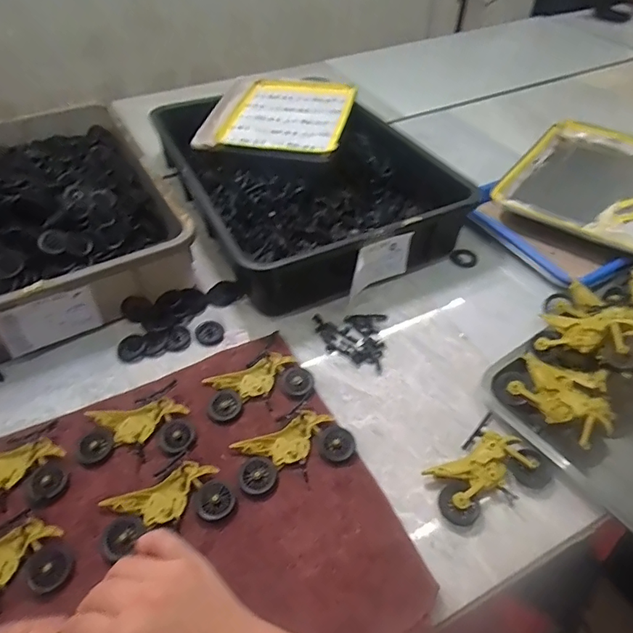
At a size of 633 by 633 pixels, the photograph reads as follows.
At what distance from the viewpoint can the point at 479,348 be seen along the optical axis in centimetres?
59.1

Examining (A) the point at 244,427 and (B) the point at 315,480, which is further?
(A) the point at 244,427

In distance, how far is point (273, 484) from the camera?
0.456 m

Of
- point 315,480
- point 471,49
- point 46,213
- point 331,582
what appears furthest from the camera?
point 471,49

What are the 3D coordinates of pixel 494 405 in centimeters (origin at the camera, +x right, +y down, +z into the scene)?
(19.6, 9.8, 51.4)

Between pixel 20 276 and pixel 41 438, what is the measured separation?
277mm

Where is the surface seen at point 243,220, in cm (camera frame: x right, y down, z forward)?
(-11.6, -15.3, 74.3)

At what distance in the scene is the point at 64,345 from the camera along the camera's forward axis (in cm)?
60.2

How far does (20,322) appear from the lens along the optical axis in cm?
55.0

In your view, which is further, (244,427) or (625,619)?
(625,619)

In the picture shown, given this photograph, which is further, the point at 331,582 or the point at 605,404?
the point at 605,404

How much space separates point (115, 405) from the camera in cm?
53.4

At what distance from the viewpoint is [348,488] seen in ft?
1.502

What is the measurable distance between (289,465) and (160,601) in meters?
0.206

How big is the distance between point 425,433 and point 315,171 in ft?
1.497

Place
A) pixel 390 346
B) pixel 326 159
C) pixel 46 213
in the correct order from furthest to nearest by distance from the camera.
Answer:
pixel 326 159, pixel 46 213, pixel 390 346

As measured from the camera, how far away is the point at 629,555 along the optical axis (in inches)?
39.45

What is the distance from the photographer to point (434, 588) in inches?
15.28

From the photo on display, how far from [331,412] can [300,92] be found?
0.679m

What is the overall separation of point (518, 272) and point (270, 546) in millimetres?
519

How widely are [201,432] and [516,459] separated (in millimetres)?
323

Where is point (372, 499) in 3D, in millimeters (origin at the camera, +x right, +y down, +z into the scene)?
(54, 177, 450)

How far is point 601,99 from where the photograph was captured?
42.64 inches
